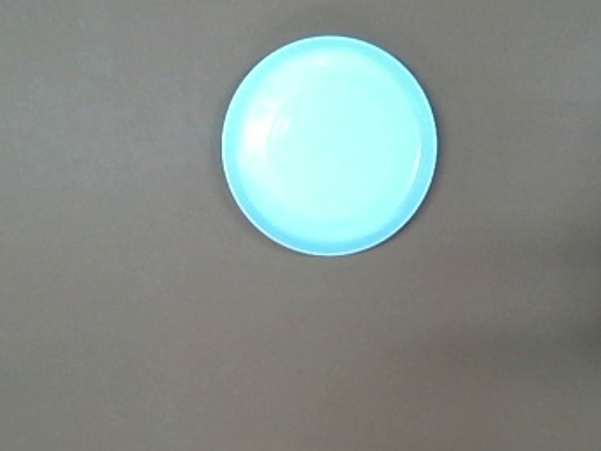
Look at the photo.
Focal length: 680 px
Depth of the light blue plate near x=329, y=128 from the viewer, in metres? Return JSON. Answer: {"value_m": 0.592}
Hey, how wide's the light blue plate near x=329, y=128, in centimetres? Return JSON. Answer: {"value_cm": 18.5}
